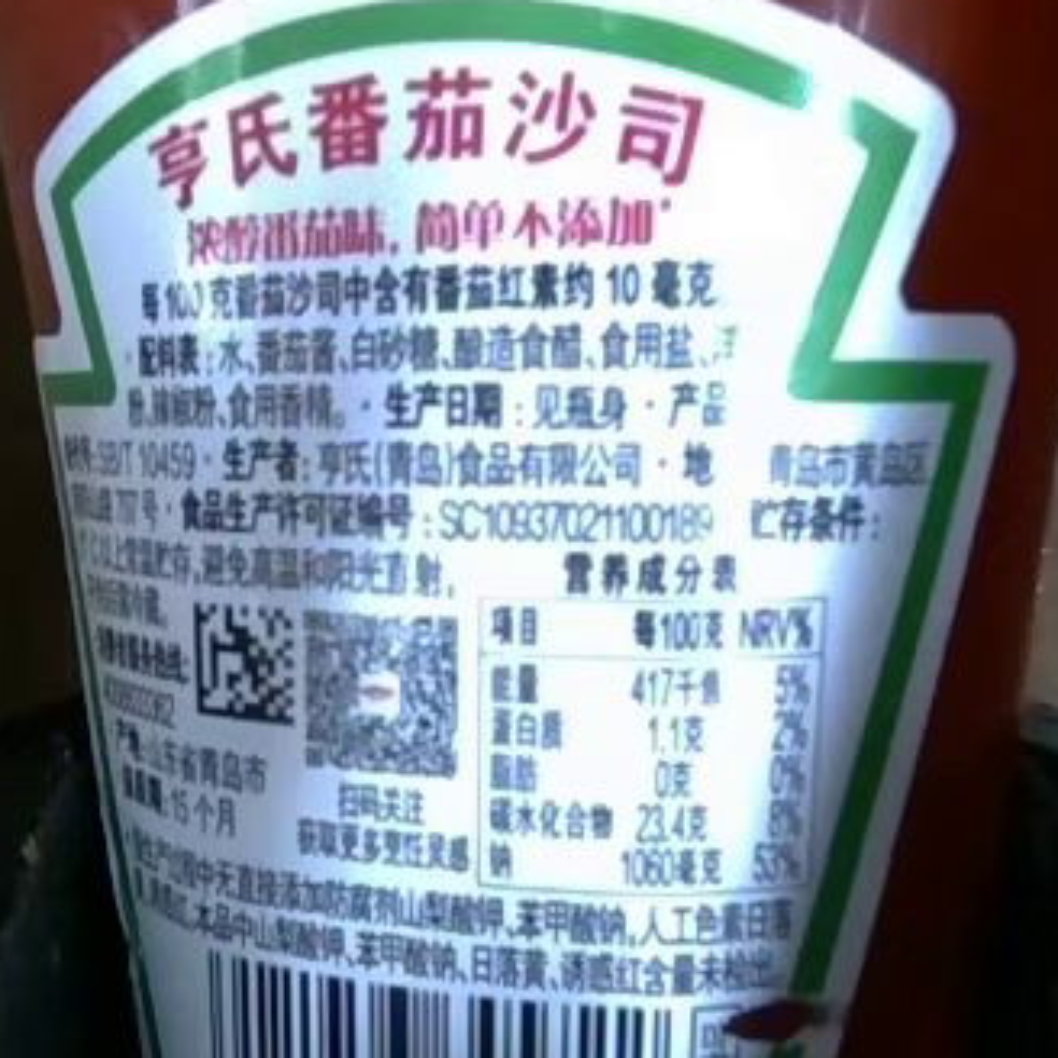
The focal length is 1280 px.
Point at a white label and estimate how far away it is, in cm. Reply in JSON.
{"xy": [524, 456], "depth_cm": 6.0}
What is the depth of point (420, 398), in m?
0.060
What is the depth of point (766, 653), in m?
0.061
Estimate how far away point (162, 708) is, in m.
0.068
